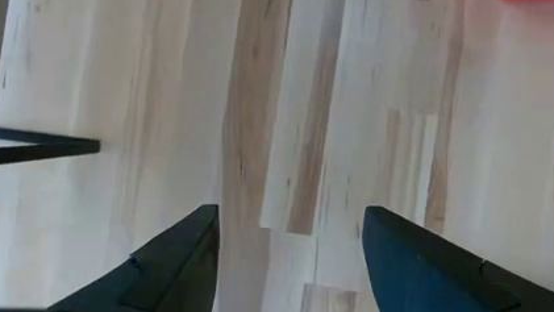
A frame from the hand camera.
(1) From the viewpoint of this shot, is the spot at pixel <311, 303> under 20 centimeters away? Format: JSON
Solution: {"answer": false}
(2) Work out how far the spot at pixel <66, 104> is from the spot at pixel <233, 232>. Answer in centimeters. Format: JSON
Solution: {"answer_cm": 19.1}
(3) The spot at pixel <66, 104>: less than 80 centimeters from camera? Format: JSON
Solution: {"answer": true}
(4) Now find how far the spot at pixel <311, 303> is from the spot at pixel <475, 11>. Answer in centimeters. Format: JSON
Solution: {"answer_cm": 27.9}
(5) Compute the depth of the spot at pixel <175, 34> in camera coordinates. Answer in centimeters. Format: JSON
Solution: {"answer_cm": 37.4}
